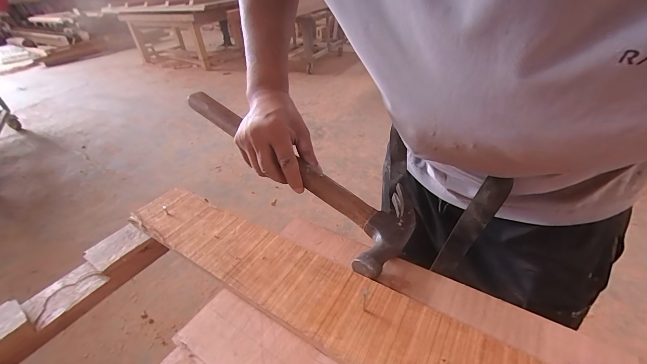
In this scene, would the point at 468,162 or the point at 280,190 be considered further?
the point at 280,190

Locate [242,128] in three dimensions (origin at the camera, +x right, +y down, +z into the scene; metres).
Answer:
(-0.105, -0.069, 0.376)

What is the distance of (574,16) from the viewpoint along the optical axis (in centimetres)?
15.1

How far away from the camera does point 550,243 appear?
1.378ft

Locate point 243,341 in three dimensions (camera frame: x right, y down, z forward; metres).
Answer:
(-0.074, 0.147, 0.262)

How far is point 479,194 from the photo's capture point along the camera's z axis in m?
0.370

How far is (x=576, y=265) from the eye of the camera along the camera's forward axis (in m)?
0.418

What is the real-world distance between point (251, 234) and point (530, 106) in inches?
11.78

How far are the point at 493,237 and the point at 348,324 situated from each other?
12.87 inches

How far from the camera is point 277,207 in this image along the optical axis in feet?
5.853

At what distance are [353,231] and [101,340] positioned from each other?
1.174 m

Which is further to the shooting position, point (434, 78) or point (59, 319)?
point (59, 319)

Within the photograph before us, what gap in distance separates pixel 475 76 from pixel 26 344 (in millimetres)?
480

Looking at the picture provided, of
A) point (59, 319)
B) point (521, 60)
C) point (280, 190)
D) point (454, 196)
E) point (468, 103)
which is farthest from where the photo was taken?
point (280, 190)

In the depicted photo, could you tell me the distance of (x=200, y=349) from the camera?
0.840 ft

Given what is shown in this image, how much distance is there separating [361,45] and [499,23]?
0.131 meters

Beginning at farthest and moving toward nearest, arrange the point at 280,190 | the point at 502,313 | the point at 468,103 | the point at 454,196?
1. the point at 280,190
2. the point at 454,196
3. the point at 502,313
4. the point at 468,103

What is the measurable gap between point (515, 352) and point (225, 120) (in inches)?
17.47

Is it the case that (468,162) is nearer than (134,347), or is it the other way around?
(468,162)

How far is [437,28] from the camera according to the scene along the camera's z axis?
202mm

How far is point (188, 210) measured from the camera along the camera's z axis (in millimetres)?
399

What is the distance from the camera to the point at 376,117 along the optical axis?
8.598 feet

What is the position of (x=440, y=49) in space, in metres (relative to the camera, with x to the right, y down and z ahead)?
(0.085, -0.097, 0.214)
